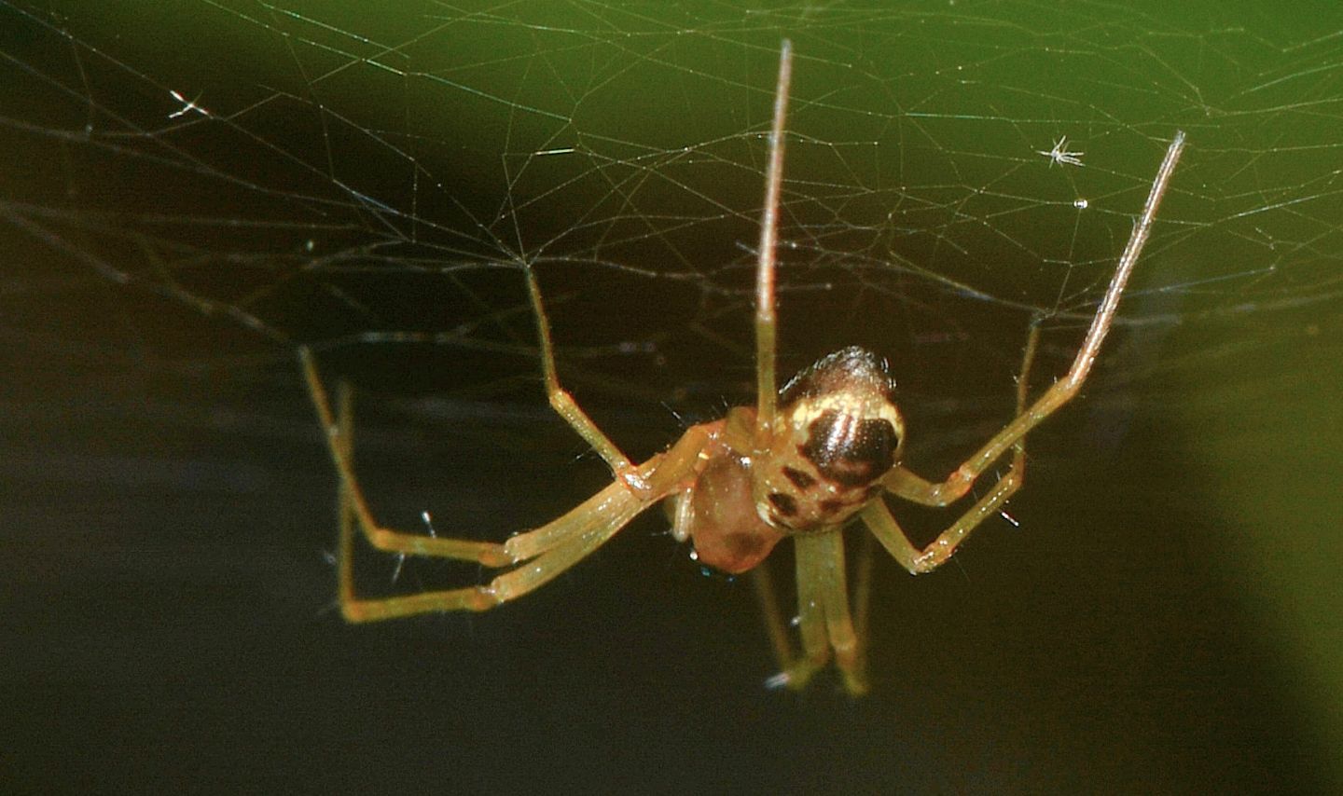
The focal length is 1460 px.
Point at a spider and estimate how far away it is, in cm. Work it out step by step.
Pixel: (743, 472)
Endpoints: (340, 572), (1086, 377)
Apparent size = sqrt((1086 - 340)^2 + (572 - 377)^2) = 771 px
Real size ≈ 1.1 cm
Depth = focal length * real size / apparent size = 1460 * 1.1 / 771 = 2.1 cm
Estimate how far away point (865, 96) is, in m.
0.02
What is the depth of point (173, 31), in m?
0.02
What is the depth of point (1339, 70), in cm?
1.7
